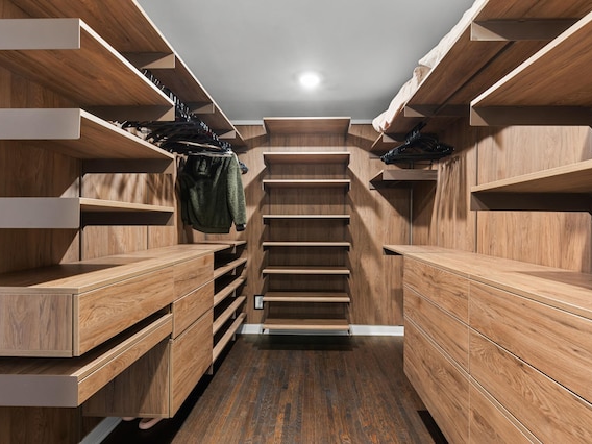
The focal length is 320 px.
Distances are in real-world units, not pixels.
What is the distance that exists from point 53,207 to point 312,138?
2793mm

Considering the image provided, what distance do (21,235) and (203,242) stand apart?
70.7 inches

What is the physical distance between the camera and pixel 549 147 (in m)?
1.39

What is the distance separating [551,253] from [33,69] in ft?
7.10

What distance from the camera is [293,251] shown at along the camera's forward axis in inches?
133

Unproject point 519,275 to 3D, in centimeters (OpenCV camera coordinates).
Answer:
(80, 19, 112)

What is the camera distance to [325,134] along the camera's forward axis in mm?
3392

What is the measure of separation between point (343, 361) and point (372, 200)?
1597mm

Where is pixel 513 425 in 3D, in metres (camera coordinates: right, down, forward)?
(0.64, 0.60, 0.92)

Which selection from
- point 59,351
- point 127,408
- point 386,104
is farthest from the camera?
point 386,104

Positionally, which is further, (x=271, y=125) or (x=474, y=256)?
(x=271, y=125)

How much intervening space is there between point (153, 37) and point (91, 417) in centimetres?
190

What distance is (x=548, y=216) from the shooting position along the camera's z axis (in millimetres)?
1381

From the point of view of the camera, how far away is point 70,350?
2.92 ft

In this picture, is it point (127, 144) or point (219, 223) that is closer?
point (127, 144)

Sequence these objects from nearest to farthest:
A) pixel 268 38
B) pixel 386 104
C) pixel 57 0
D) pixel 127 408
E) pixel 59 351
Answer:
1. pixel 59 351
2. pixel 57 0
3. pixel 127 408
4. pixel 268 38
5. pixel 386 104

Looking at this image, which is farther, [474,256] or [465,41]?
[474,256]

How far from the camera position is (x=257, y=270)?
3.42 meters

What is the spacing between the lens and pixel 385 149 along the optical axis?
3201 mm

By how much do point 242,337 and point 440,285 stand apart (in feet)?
7.70

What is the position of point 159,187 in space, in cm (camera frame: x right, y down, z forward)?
(-99, -25, 236)

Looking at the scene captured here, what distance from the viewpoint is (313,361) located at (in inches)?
106

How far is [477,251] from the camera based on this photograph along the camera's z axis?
6.33ft
